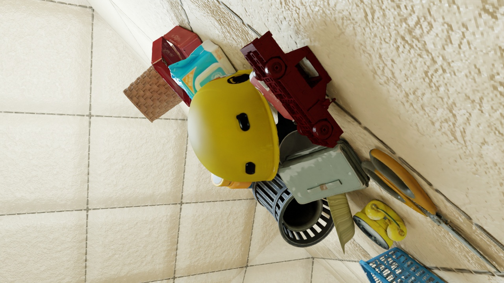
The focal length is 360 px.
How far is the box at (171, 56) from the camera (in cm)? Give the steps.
Edge pixels: (192, 31), (180, 98)
Actual size across the view ≈ 16.7 cm
Apparent size = sqrt((192 - 180)^2 + (98 - 31)^2) = 68 px
Distance from the camera = focal length * actual size / apparent size = 360 * 16.7 / 68 = 88.4 cm
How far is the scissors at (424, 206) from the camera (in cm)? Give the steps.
Edge pixels: (367, 161), (499, 271)
Actual size across the view ≈ 23.5 cm
Apparent size = sqrt((499 - 367)^2 + (271 - 161)^2) = 172 px
Distance from the camera = focal length * actual size / apparent size = 360 * 23.5 / 172 = 49.2 cm
